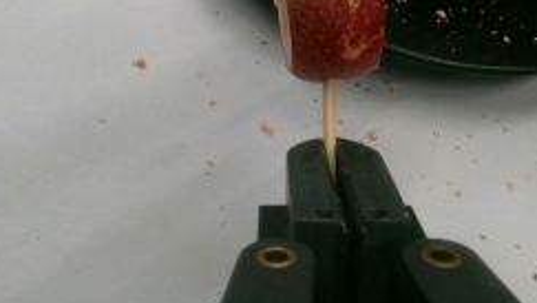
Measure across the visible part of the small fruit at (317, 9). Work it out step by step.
Real size: about 2.1 cm
Edge pixels: (279, 9), (383, 9)
Apparent size = 383 - 279 = 104 px
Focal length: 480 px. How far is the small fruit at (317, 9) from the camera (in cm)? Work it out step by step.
Depth = focal length * real size / apparent size = 480 * 2.1 / 104 = 9.7 cm
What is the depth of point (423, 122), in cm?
18.3
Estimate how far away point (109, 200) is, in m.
0.144
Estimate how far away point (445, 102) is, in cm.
19.1
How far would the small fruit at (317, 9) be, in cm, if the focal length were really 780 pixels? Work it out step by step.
Depth = focal length * real size / apparent size = 780 * 2.1 / 104 = 15.8 cm
